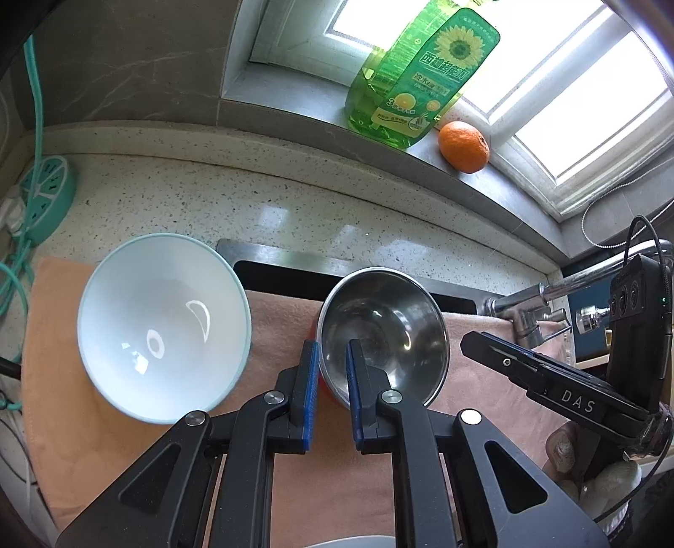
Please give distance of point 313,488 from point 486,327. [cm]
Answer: The distance is about 27.1 centimetres.
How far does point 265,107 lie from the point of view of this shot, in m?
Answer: That's 0.209 metres.
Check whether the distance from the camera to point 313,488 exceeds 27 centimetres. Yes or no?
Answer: no
